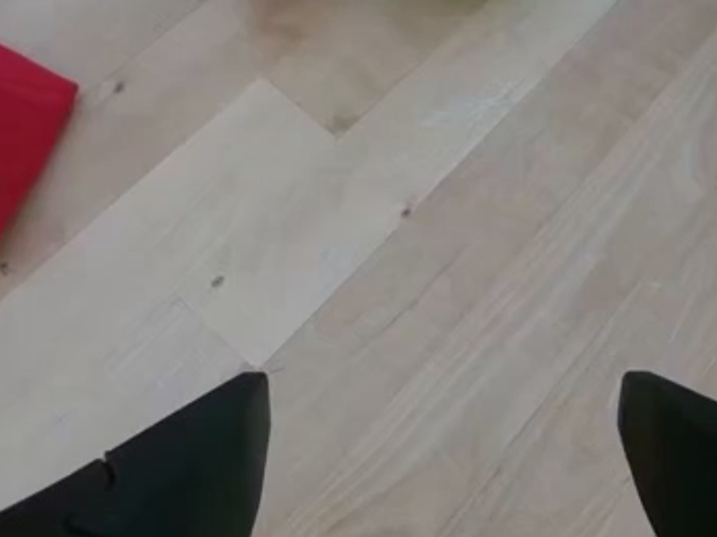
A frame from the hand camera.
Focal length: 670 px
> Estimate the camera's range to pixel x=354, y=89.
12.2 in
> Estimate the camera's range to pixel x=377, y=42.
12.6 in
> Estimate the camera's range to pixel x=571, y=54.
12.8 in
> Estimate the camera's range to pixel x=341, y=209.
11.4 in
> Estimate the camera's range to pixel x=44, y=393.
10.1 in
> Estimate the camera's range to pixel x=670, y=5.
13.4 in
> What is the depth value of pixel x=228, y=153?
11.6 in
